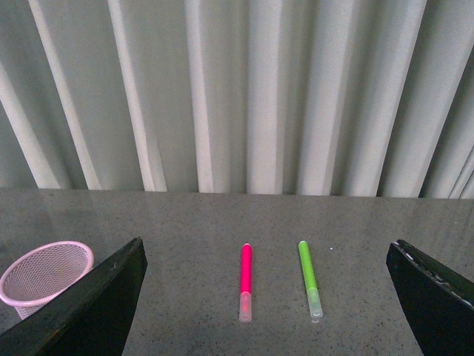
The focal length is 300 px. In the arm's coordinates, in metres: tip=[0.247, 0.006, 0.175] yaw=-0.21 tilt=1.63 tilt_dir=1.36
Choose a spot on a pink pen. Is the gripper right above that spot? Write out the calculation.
Pink pen: pixel (246, 267)
Going straight down, the gripper lands: below the picture
Offset right in the picture ≈ -0.002 m
Offset up in the picture ≈ 0.256 m
Picture right, in the arm's axes = (cos(yaw), sin(yaw)) = (cos(-0.21), sin(-0.21)) = (0.978, -0.208)
Picture up, in the arm's axes = (-sin(yaw), cos(yaw)) = (0.208, 0.978)
Move = offset right × picture right + offset up × picture up = -0.002 × (0.978, -0.208) + 0.256 × (0.208, 0.978) = (0.051, 0.251) m
Goal = tip + move = (0.247, 0.006) + (0.051, 0.251) = (0.298, 0.257) m
Length of the move = √(0.051² + 0.251²) = 0.256 m
Lined up (within 0.02 m)? 0.256 ≥ 0.02, so no
